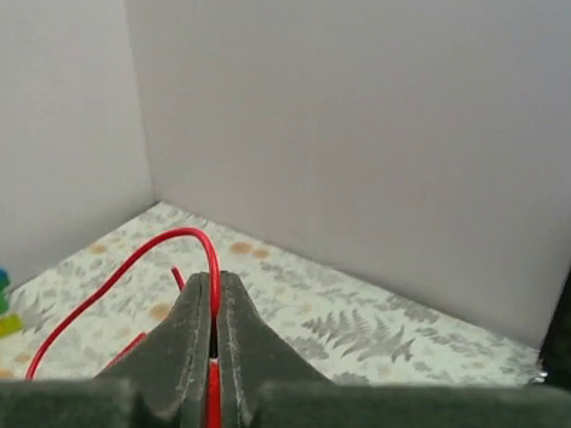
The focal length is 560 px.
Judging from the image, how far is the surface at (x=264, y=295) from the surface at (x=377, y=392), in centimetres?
The distance is about 85.4 centimetres.
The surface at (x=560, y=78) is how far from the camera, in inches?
It's roughly 24.8 inches from the lens.
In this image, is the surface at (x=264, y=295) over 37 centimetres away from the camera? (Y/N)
Y
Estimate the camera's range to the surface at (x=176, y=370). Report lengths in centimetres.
Around 8.1 centimetres.
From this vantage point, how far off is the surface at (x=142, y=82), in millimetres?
Looks like 1013 millimetres.
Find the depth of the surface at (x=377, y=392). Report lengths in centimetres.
Depth: 3.5 centimetres.
